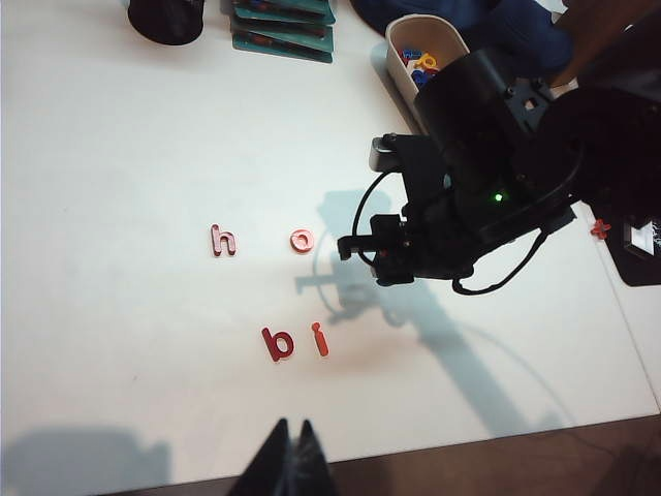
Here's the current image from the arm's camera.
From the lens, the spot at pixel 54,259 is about 40.7 centimetres away.
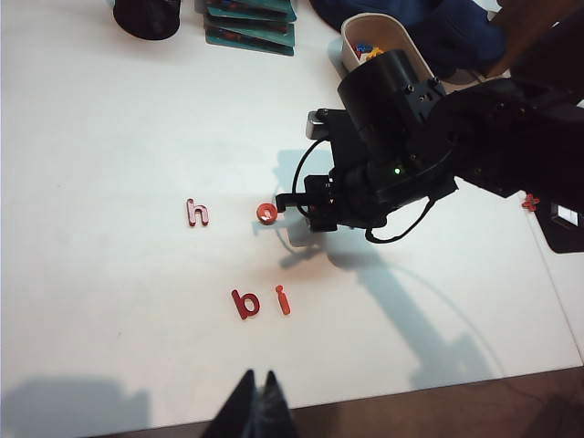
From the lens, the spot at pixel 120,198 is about 44.5 centimetres away.
